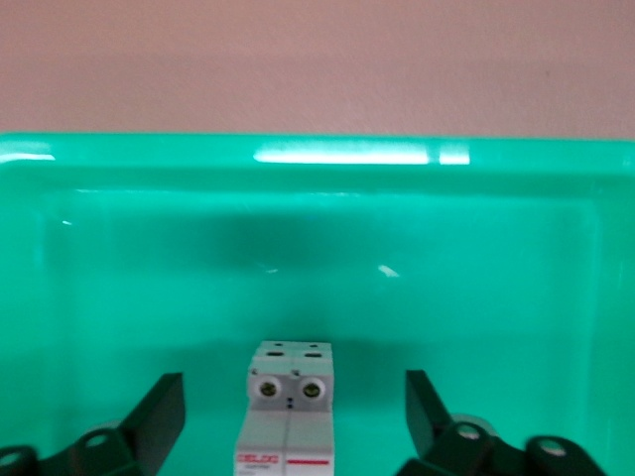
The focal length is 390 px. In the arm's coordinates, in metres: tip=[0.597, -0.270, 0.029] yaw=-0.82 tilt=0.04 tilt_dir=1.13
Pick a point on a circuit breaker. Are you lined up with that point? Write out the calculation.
Circuit breaker: pixel (289, 417)
Where the gripper would land: (294, 379)
Gap right in the picture ~ -0.002 m
Gap up in the picture ~ -0.012 m
Picture right, in the arm's axes = (cos(yaw), sin(yaw)) = (cos(-0.82), sin(-0.82)) = (0.682, -0.731)
Picture up, in the arm's axes = (-sin(yaw), cos(yaw)) = (0.731, 0.682)
Move = gap right * picture right + gap up * picture up = -0.002 * (0.682, -0.731) + (-0.012) * (0.731, 0.682) = (-0.010, -0.007) m
New position = tip + move = (0.597, -0.270) + (-0.010, -0.007) = (0.587, -0.277) m
Distance to move = sqrt((-0.010)**2 + (-0.007)**2) = 0.012 m
Lined up (within 0.02 m)? 0.012 < 0.02, so yes
